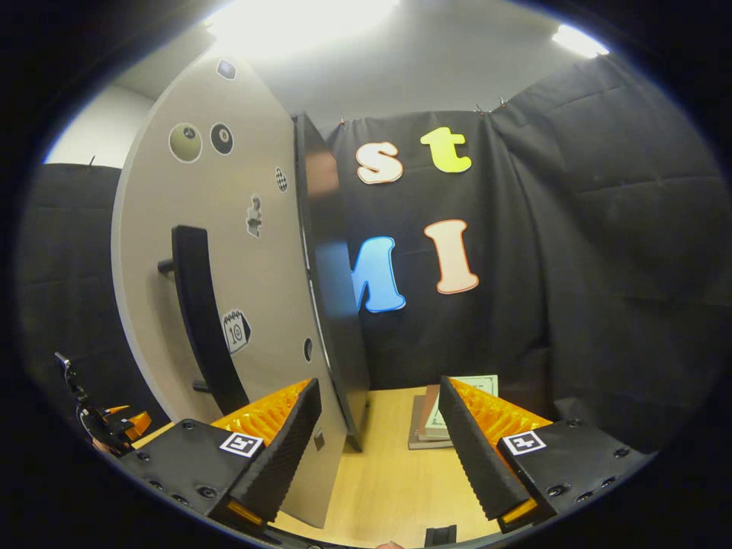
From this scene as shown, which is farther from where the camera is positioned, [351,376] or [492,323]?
[492,323]

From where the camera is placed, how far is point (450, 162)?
0.862 m

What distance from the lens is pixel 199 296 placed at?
131 millimetres

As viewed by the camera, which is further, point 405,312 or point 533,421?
point 405,312

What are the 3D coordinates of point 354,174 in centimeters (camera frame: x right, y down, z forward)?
(-5.4, -47.9, 94.7)

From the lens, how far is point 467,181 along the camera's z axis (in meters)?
0.840

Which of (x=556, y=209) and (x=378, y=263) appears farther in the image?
(x=378, y=263)

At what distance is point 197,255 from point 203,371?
86mm

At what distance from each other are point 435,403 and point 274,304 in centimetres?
54.3

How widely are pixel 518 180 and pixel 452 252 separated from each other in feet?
1.436

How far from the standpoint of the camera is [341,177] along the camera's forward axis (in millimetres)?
958

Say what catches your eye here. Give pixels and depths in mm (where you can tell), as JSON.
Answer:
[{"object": "books", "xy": [435, 420], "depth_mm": 436}, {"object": "handle", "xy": [202, 320], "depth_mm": 129}, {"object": "door", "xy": [226, 252]}]

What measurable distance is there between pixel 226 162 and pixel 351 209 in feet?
2.405

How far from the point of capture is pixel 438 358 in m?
0.824

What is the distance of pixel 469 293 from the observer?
81.5 centimetres

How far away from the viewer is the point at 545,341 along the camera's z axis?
2.170 ft

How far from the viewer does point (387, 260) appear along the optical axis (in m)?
0.888

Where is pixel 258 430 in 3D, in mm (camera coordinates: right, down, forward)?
(-48, 77, 77)
